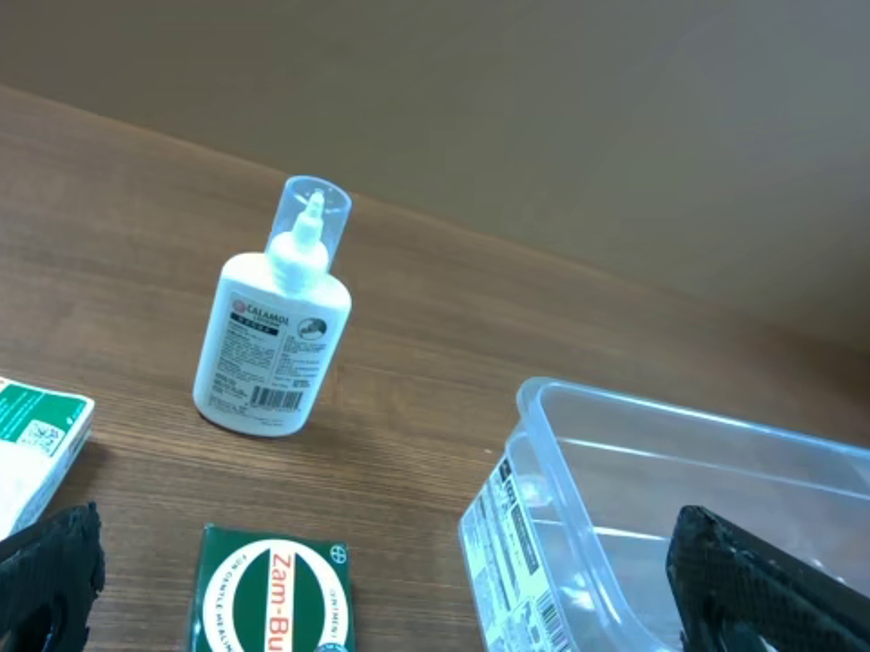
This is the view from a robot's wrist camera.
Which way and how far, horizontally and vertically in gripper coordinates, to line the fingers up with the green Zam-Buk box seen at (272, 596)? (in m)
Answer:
left 0.044 metres, down 0.117 metres
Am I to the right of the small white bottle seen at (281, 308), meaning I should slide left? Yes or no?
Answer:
yes
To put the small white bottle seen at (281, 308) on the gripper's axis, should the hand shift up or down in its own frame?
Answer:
down
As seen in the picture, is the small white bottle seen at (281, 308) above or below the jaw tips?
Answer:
above
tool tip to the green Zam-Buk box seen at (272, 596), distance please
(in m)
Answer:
0.151 metres
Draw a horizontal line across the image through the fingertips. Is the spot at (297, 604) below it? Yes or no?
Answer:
yes
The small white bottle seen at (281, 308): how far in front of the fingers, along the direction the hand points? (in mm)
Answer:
170 millimetres
